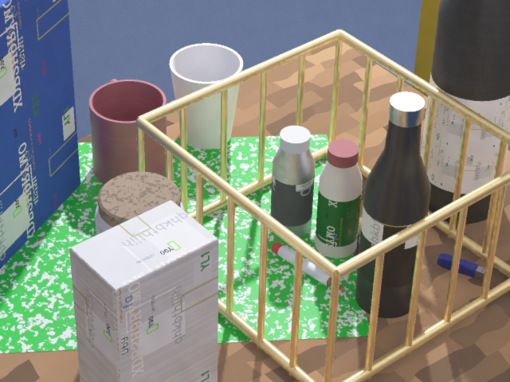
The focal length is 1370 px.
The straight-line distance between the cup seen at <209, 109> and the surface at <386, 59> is twenty-one centimetres.
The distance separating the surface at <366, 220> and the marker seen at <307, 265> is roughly twelve centimetres.
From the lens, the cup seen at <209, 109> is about one hundred forty-eight centimetres away.
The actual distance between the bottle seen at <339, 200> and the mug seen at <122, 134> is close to twenty-four centimetres.
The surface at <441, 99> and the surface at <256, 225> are twenty-four centimetres apart.
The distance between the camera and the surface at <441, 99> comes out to one hundred thirty-three centimetres.
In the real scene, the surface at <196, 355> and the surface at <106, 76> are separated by one hundred seventy-eight centimetres, point to point.
